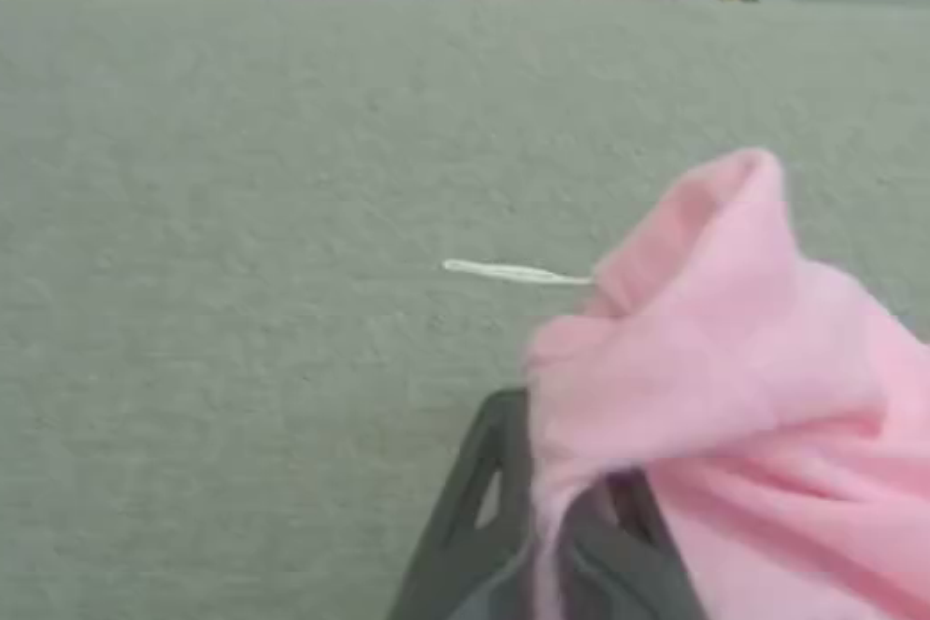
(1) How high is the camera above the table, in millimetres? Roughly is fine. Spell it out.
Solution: One hundred sixty-two millimetres
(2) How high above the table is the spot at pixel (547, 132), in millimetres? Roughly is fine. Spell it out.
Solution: Zero millimetres
